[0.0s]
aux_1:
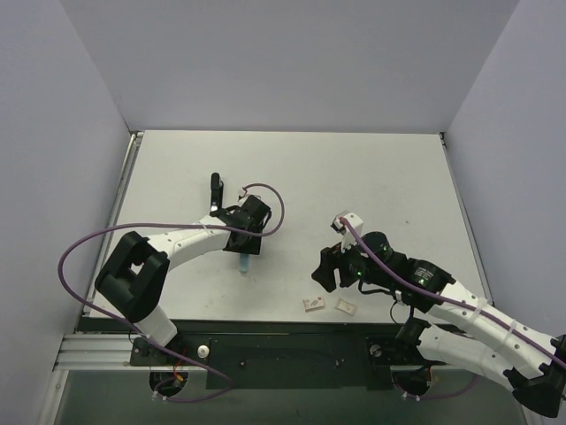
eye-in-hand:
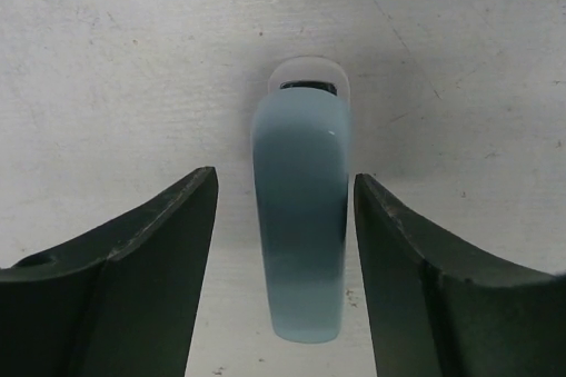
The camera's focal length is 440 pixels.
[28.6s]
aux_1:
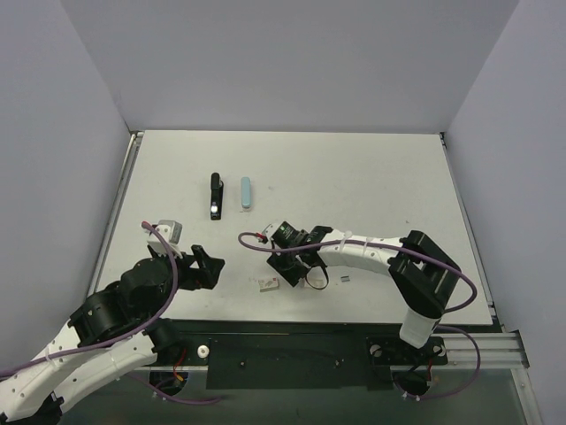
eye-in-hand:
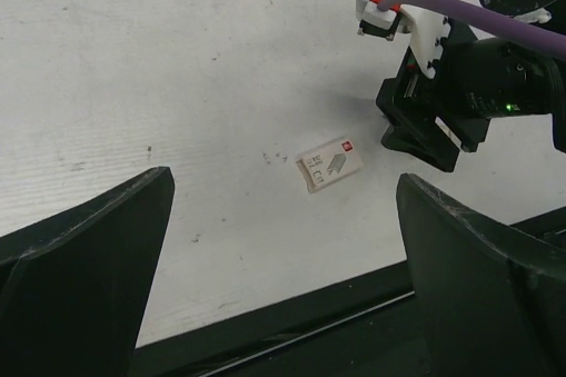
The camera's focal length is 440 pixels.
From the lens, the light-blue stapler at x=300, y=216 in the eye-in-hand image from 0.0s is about 131 mm away.
